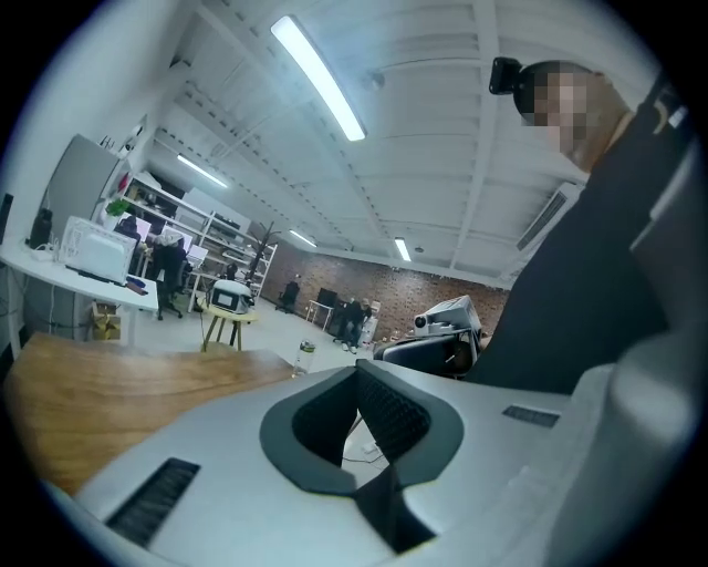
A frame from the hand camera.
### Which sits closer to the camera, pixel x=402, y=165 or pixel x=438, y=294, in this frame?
pixel x=402, y=165

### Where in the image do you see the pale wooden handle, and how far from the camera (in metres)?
I can't tell, because I don't see any pale wooden handle.

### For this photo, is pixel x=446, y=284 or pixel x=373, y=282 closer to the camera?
pixel x=446, y=284

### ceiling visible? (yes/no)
yes

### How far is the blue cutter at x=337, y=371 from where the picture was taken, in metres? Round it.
I can't spot any blue cutter.

